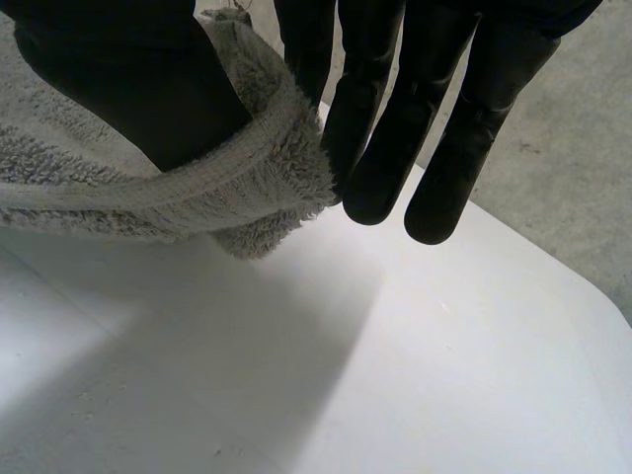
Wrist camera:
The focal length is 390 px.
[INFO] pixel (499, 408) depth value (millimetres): 221
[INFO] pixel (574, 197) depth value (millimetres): 552
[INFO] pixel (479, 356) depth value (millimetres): 249
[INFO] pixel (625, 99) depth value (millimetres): 493
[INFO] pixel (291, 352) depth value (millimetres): 175
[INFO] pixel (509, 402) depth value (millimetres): 230
